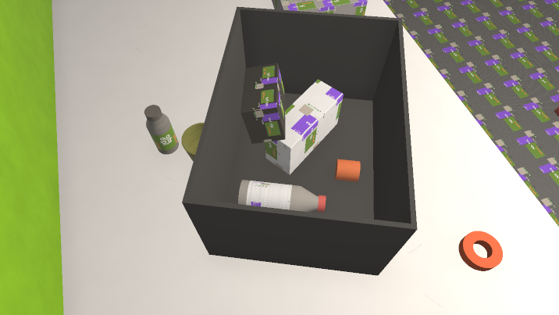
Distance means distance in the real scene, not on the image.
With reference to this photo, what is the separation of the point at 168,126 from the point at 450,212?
56.6cm

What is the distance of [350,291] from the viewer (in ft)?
2.103

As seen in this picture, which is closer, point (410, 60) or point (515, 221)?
point (515, 221)

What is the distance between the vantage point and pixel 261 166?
769mm

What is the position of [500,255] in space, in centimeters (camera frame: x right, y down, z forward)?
(38.2, 16.9, 65.5)

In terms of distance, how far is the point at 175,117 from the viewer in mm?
839

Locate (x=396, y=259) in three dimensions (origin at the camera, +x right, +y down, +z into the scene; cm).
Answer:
(20.9, 18.0, 67.1)

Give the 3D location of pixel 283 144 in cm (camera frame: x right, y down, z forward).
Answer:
(0.8, -2.3, 68.3)

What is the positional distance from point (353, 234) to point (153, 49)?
719 mm

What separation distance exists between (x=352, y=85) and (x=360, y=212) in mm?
285

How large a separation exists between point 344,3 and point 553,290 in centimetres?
72.5

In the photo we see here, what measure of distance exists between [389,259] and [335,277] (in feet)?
0.392

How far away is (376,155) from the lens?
0.745m

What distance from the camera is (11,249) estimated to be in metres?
0.529

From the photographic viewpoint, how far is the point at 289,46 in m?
0.754

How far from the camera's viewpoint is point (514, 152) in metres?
1.708

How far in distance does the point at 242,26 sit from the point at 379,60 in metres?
0.278

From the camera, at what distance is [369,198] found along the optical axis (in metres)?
0.730

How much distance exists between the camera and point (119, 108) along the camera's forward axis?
2.800 ft
